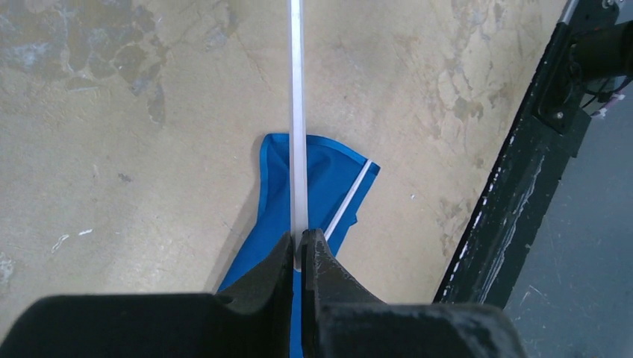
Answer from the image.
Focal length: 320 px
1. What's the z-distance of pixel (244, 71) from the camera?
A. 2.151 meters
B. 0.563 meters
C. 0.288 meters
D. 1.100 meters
C.
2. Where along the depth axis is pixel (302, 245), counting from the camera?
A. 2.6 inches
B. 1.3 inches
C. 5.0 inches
C.
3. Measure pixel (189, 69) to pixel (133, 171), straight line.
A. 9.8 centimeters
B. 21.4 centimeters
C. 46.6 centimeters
A.
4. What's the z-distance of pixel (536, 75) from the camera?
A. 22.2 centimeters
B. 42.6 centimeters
B.
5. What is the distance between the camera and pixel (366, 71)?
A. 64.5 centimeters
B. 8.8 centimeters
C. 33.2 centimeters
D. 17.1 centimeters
C.
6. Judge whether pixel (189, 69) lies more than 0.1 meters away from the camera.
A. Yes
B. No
A.
